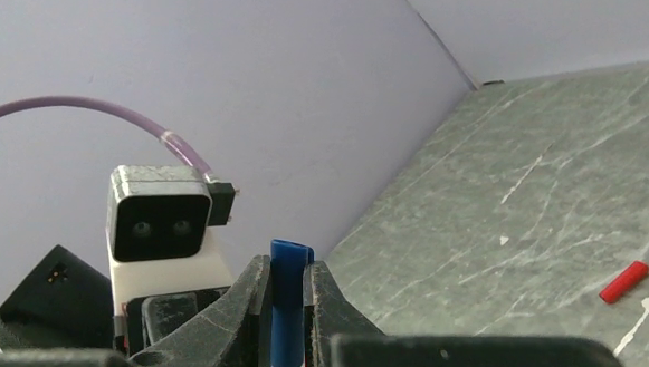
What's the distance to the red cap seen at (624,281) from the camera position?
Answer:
~39.2cm.
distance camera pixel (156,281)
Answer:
~22.2cm.
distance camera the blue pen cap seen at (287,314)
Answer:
~14.7cm.
